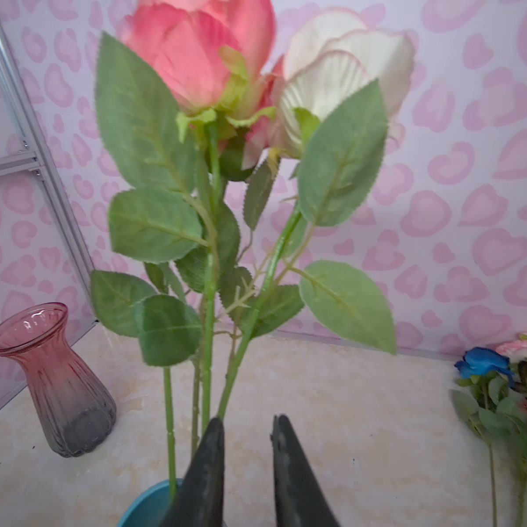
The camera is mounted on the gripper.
Q1. Could you estimate how far the green stem at (250, 319) is from the fingertips of the gripper?
A1. 7.6 cm

